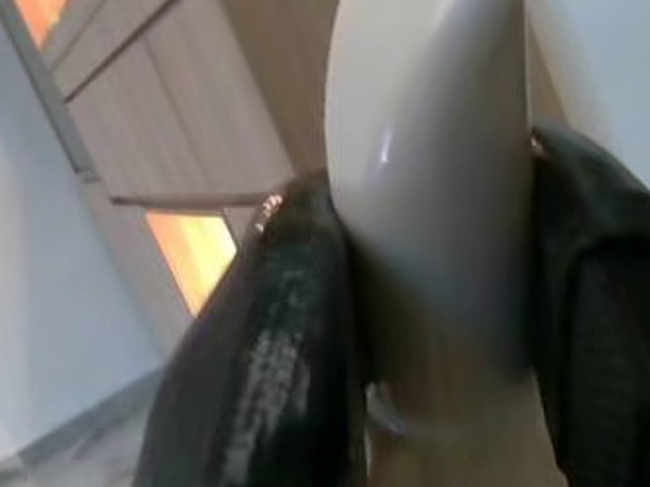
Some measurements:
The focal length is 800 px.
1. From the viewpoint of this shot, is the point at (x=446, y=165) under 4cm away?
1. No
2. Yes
1
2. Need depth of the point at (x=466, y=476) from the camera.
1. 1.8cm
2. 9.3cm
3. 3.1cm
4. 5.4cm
2
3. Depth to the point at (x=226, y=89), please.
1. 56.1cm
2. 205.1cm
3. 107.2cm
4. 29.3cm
3
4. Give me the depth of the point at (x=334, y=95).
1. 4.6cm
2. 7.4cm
2
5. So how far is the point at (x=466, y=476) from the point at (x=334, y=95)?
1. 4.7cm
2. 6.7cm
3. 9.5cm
1
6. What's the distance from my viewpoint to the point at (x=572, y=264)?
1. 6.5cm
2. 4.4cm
1
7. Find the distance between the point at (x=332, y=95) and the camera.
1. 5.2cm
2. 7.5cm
2
